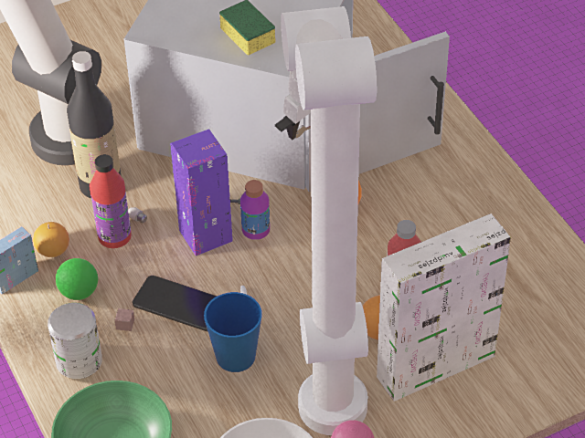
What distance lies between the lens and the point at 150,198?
9.116ft

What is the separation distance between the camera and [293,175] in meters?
2.770

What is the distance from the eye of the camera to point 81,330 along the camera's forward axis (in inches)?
96.19

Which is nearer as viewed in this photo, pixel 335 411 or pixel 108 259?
pixel 335 411

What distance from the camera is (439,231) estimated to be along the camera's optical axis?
2.718 meters

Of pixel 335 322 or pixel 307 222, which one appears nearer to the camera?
pixel 335 322

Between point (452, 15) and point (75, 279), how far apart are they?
2.060 m

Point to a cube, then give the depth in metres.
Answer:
(124,319), 2.564 metres

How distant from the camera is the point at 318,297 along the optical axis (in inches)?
88.02

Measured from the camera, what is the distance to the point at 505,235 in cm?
232.2

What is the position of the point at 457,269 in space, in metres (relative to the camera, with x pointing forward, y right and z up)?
(2.310, 0.241, -0.074)

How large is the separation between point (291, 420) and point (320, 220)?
18.35 inches

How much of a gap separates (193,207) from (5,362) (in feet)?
3.764

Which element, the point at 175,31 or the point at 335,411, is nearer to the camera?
the point at 335,411

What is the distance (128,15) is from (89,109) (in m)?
0.525

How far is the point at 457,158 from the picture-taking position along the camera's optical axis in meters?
2.835

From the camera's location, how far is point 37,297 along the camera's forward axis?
263.1 centimetres

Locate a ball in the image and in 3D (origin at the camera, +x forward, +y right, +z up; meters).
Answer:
(77, 278), at (2.577, -0.351, -0.098)

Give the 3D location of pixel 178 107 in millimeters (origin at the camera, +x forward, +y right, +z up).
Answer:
(2742, -197, 194)
